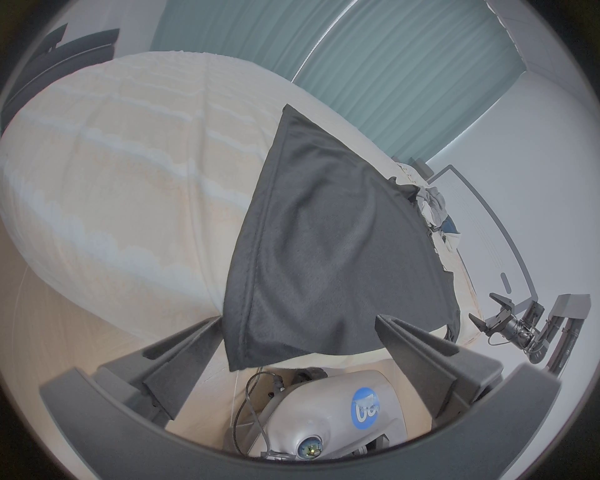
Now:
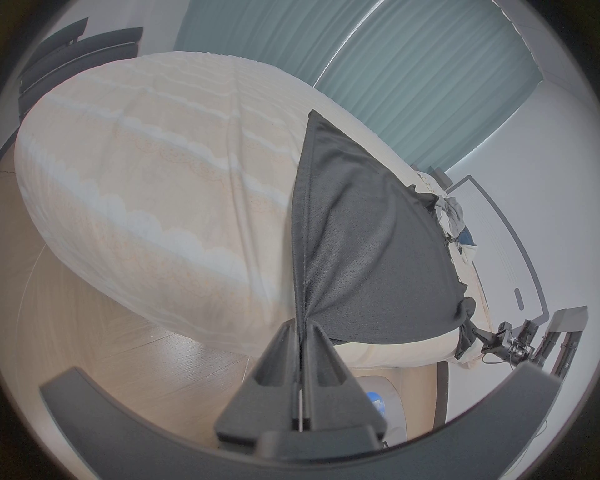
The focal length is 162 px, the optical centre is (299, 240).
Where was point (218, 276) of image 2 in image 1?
[178, 294]
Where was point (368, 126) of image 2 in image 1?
[348, 119]
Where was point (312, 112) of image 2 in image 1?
[286, 106]
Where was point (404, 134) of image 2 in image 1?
[384, 126]
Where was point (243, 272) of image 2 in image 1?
[204, 288]
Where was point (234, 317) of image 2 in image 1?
hidden
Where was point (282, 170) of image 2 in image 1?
[248, 170]
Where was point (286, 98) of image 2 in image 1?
[260, 93]
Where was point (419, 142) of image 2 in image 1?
[399, 134]
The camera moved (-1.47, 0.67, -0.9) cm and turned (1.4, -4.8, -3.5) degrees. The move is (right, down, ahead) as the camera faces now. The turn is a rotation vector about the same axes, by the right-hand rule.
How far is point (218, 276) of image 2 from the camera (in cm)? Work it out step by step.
In image 1: (178, 294)
Lens distortion: too large to triangulate
Depth ≈ 8.8 cm
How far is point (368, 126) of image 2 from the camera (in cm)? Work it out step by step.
In image 1: (348, 119)
Lens distortion: too large to triangulate
Depth ≈ 131.5 cm
